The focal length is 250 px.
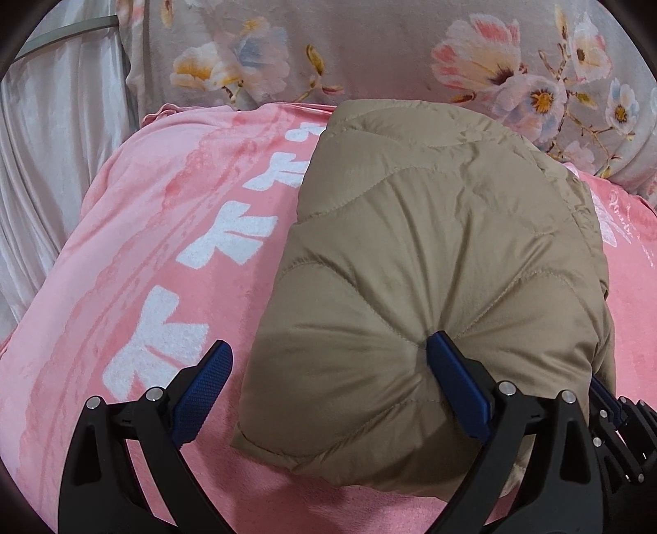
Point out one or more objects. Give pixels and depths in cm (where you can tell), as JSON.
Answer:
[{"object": "pink blanket", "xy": [144, 247], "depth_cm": 26.7}, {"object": "white curtain", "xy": [53, 144]}, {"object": "tan quilted jacket", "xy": [431, 226], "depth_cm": 9.9}]

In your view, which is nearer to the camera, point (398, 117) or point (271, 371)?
point (271, 371)

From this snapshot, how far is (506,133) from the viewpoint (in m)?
0.16

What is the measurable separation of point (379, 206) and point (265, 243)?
0.17m

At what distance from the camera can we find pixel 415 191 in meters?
0.11

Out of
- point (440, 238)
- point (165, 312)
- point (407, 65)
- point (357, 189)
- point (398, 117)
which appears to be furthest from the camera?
point (407, 65)

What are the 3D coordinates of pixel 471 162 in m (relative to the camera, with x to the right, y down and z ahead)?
(0.083, -0.060, 0.120)

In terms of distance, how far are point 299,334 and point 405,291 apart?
0.04 m

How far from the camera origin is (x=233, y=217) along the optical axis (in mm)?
289

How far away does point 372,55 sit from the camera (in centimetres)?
33.4

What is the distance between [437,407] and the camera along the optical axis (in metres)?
0.08

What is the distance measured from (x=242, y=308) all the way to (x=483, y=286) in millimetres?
179

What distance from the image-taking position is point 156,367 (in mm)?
158

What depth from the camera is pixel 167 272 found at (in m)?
0.23

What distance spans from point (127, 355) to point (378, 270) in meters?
0.22

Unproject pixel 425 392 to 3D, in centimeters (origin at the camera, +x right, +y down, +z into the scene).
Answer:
(3.7, 4.8, 8.2)

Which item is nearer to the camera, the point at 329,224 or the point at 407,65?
the point at 329,224

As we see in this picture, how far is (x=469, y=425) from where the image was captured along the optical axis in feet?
0.20
